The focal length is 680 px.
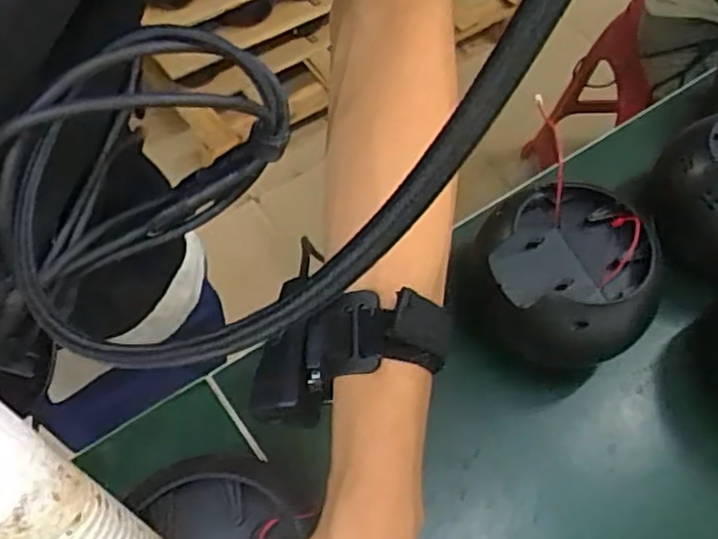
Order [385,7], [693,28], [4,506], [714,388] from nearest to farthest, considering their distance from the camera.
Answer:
[4,506] → [385,7] → [714,388] → [693,28]

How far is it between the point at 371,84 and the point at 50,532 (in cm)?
22.8

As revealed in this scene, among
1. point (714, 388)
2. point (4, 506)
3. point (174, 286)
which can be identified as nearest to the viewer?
point (4, 506)

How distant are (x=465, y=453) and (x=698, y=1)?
2.911 ft

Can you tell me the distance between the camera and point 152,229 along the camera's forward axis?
1.050 feet

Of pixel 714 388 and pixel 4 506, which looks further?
pixel 714 388

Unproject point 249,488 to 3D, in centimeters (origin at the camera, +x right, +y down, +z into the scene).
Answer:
(-5.8, 11.6, 35.7)

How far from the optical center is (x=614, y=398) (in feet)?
1.584

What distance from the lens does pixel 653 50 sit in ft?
3.444

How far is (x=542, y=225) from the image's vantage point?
0.474 metres

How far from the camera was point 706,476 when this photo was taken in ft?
1.495

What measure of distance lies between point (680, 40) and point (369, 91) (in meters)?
0.880

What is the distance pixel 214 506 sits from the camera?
35.9cm

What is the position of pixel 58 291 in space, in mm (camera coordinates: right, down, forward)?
(-139, 11, 319)

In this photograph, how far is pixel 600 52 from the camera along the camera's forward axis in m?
1.276

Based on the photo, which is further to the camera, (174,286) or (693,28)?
(693,28)

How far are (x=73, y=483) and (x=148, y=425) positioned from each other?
19.7cm

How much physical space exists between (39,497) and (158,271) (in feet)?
0.603

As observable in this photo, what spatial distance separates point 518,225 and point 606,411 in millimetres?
148

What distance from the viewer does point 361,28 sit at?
31.3 cm

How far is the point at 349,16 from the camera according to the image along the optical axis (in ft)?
1.047

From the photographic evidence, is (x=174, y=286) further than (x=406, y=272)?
Yes

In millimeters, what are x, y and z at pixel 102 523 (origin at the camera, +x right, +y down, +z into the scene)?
(-107, 106, 282)
